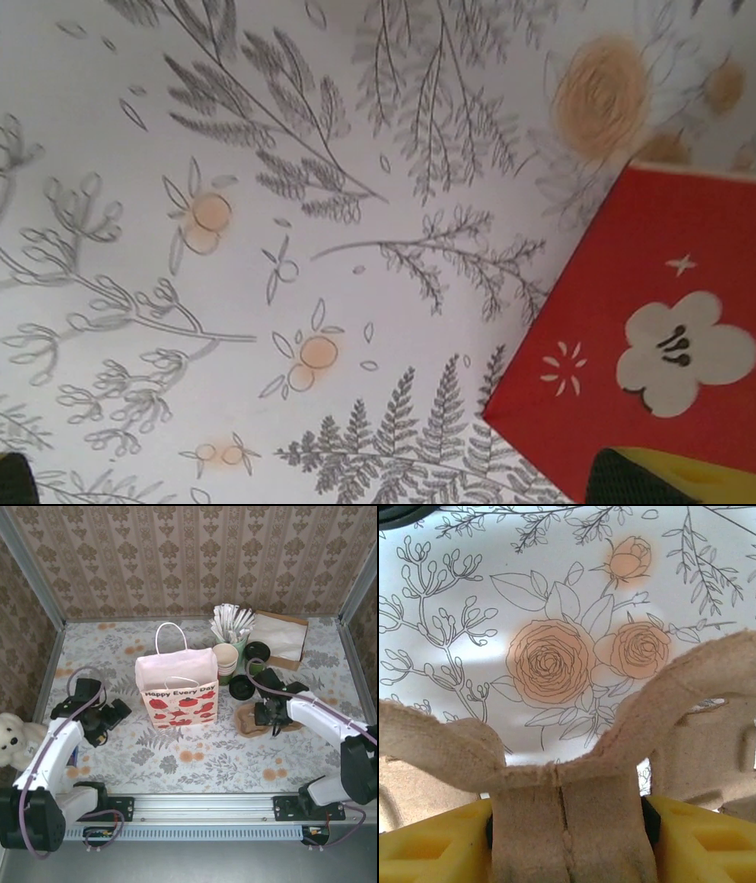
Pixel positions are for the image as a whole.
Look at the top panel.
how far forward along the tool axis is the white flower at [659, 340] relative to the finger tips roughly 7.2 cm
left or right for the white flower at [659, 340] right
